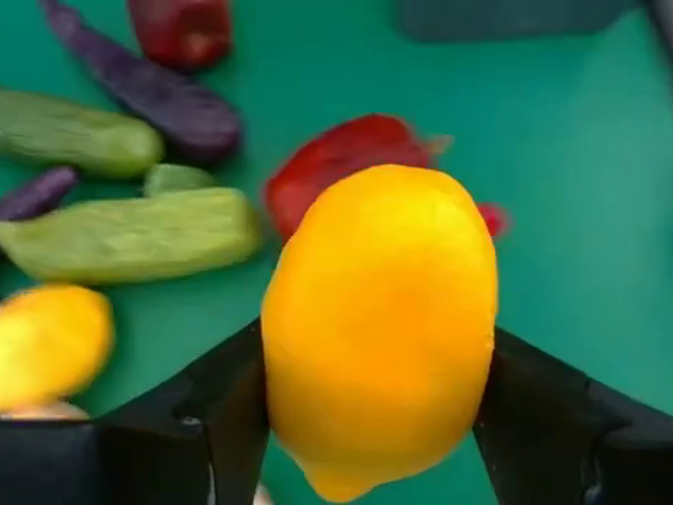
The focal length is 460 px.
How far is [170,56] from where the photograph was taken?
275 mm

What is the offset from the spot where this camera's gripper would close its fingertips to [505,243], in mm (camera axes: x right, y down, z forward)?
(99, -26, 178)

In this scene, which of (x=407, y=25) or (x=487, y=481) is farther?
(x=407, y=25)

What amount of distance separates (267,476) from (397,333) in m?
0.178

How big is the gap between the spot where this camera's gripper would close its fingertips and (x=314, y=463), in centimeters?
3.1

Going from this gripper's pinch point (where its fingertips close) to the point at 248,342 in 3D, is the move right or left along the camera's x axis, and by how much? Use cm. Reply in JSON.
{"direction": "left", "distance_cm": 2.3}

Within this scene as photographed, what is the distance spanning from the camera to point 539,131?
32.3 cm

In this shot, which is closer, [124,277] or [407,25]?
[124,277]

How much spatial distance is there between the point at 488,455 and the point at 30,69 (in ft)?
1.108

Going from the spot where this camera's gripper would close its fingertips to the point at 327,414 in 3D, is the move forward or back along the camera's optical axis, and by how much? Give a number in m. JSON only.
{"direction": "back", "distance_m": 0.025}

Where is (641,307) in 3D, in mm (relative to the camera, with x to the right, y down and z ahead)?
(188, 34, 285)

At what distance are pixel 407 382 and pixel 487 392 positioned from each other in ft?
0.050

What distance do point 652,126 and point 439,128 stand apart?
0.542 feet

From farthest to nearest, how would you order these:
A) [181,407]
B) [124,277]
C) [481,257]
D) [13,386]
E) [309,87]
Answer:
1. [309,87]
2. [124,277]
3. [13,386]
4. [481,257]
5. [181,407]

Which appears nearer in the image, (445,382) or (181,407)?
(181,407)

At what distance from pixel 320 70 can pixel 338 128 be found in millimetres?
92

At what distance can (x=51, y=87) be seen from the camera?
11.00 inches

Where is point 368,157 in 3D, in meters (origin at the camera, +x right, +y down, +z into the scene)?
(0.016, -0.048, 0.230)

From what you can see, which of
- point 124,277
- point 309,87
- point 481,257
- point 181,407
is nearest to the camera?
point 181,407

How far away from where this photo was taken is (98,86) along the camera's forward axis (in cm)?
26.5

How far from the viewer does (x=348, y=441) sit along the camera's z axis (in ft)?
0.283

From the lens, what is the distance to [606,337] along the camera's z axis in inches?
10.82

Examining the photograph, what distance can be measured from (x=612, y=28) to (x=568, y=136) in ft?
0.403

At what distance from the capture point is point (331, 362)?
82 mm

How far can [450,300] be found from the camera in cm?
8.0

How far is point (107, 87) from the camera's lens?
0.258m

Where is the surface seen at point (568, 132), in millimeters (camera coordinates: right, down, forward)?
(164, -85, 327)
